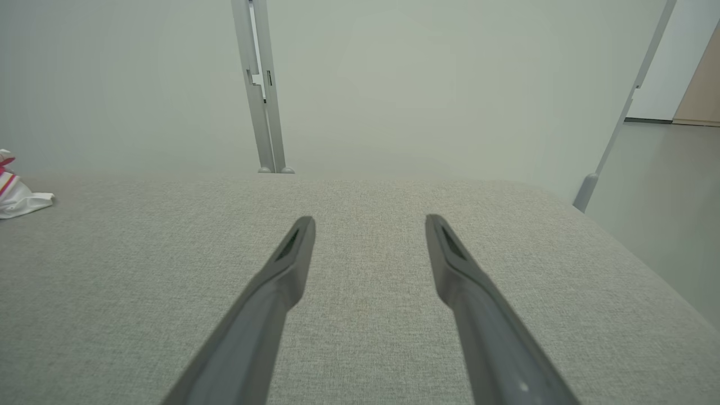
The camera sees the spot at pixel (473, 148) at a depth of 0.804 m.
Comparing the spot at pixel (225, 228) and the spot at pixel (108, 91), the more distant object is the spot at pixel (108, 91).
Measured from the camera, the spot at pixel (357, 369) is 0.195 m away.
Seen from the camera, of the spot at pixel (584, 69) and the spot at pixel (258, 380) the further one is the spot at pixel (584, 69).
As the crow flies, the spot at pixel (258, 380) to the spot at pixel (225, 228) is 0.294 m.
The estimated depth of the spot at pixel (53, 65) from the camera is 0.682 m.
